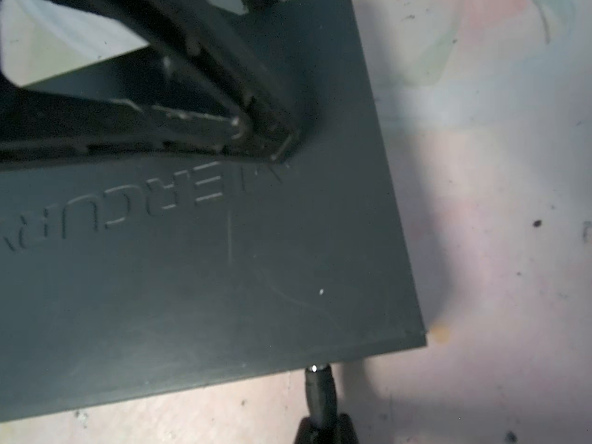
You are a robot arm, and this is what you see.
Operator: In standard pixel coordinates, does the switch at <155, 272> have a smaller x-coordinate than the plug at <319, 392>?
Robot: yes
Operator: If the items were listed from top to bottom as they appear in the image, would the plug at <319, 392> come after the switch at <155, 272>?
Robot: yes
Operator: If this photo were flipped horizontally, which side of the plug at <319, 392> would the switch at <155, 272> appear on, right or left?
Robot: right
